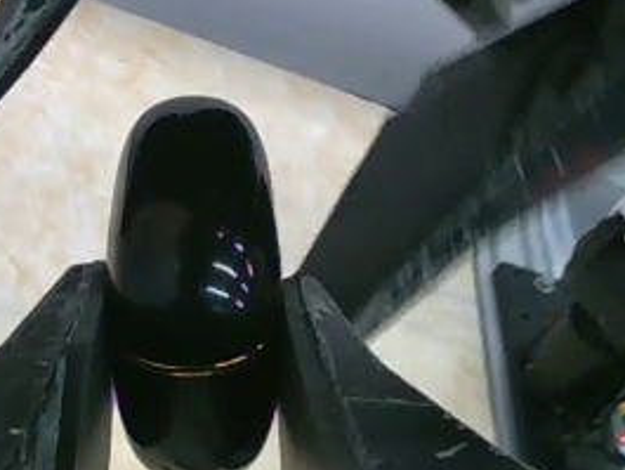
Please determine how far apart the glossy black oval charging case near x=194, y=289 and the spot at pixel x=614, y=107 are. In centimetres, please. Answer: 6.3
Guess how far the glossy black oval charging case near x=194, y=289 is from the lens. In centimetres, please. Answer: 12.5
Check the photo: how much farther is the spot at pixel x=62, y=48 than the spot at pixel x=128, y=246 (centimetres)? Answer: 59.0
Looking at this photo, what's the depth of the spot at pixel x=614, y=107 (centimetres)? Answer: 14.3
